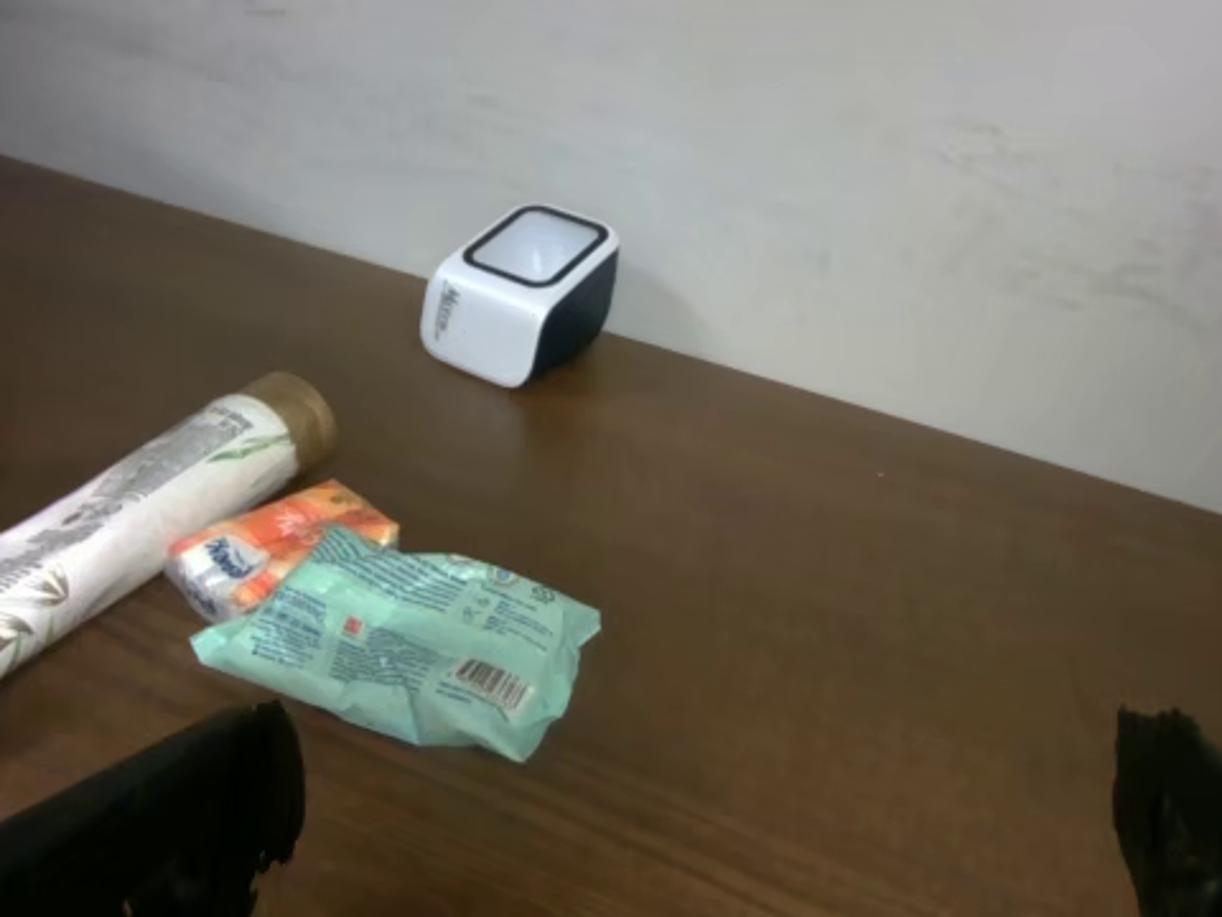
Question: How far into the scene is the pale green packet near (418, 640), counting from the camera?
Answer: 290 mm

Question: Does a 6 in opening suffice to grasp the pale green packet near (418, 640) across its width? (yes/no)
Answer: yes

